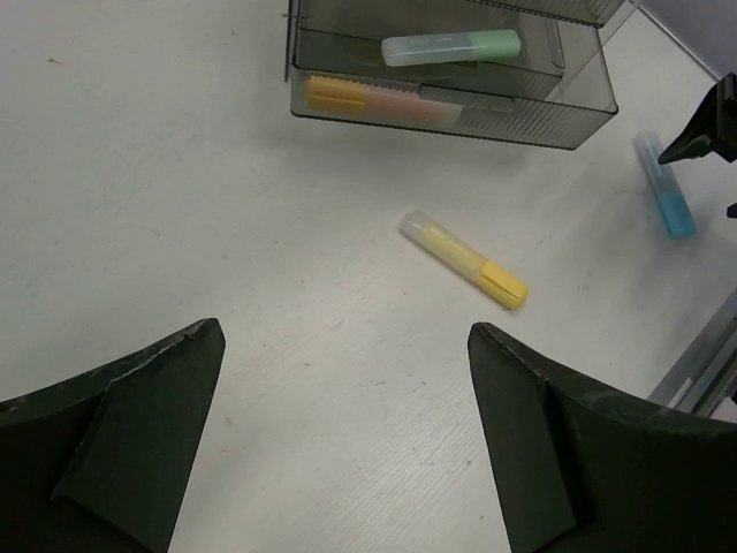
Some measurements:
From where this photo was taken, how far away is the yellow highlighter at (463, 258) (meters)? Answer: Looks like 0.37 meters.
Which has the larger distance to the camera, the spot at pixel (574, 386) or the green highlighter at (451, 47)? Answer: Looks like the green highlighter at (451, 47).
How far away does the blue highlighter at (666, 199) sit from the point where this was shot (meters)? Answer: Maybe 0.44 meters.
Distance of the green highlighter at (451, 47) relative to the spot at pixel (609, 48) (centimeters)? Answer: That's roughly 27 centimeters.
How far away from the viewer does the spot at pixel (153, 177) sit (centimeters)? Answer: Depth: 36 centimeters.
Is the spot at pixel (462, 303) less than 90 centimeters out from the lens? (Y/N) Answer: Y.
